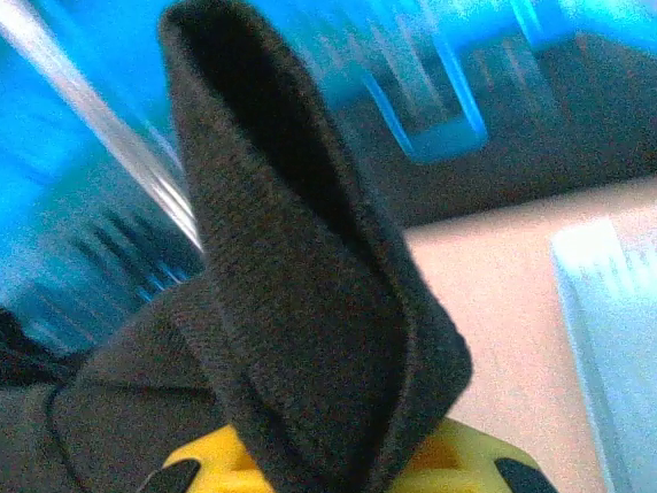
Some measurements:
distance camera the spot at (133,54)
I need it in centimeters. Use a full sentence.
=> The spot at (133,54) sits 78.6cm from the camera.
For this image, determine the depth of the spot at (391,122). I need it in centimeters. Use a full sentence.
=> The estimated depth of the spot at (391,122) from the camera is 68.1cm.
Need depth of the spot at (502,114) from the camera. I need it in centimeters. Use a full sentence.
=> Relative to the camera, the spot at (502,114) sits at a depth of 60.5cm.
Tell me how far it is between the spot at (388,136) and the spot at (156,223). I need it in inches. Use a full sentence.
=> The real-world distance between the spot at (388,136) and the spot at (156,223) is approximately 21.8in.
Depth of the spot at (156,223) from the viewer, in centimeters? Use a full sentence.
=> The spot at (156,223) has a depth from the camera of 97.5cm.
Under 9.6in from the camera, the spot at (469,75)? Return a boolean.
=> False
